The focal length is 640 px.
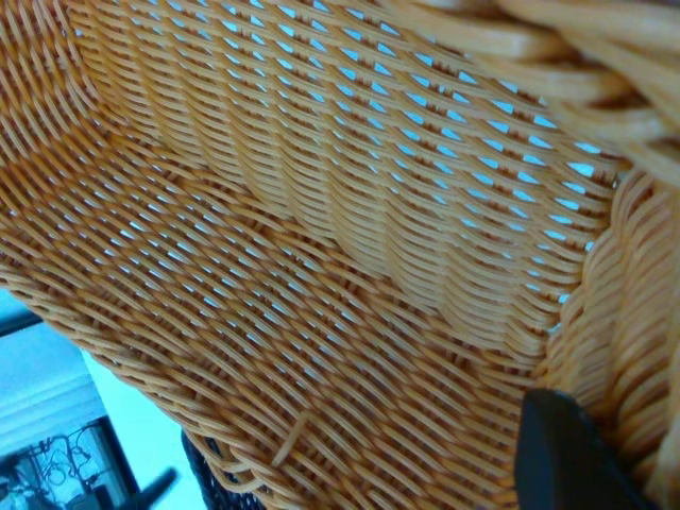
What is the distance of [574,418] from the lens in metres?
0.110

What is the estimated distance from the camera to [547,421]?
0.109 metres

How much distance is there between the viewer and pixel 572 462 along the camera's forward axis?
0.317 feet

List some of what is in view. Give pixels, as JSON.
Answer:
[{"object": "orange weave", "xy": [319, 234]}]

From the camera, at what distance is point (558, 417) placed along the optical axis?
11.0cm
